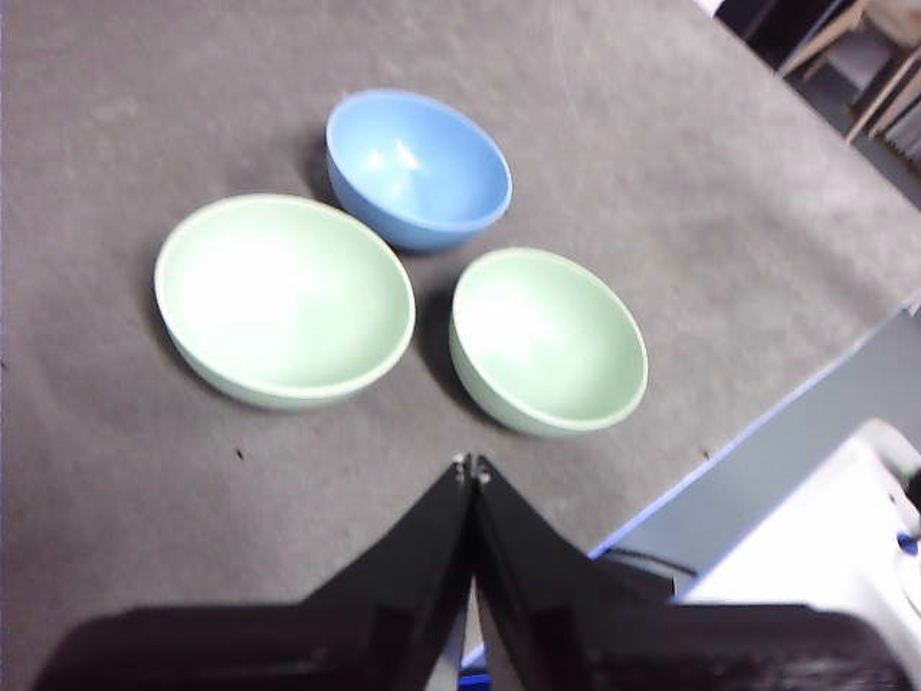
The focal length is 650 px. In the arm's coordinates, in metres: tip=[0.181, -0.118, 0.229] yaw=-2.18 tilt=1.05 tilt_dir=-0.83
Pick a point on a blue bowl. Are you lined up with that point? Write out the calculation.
Blue bowl: pixel (418, 172)
Spot straight below the gripper: (305, 687)
Error right in the image ≈ 0.033 m
Error up in the image ≈ 0.370 m
Image right, in the arm's axes = (cos(yaw), sin(yaw)) = (cos(-2.18), sin(-2.18)) = (-0.572, -0.820)
Image up, in the arm's axes = (-sin(yaw), cos(yaw)) = (0.820, -0.572)
Move = error right × image right + error up × image up = 0.033 × (-0.572, -0.820) + 0.370 × (0.820, -0.572) = (0.285, -0.239) m
New position = tip + move = (0.181, -0.118) + (0.285, -0.239) = (0.466, -0.357) m
Length of the move = √(0.285² + (-0.239)²) = 0.372 m
Lined up (within 0.02 m)? 0.372 ≥ 0.02, so no
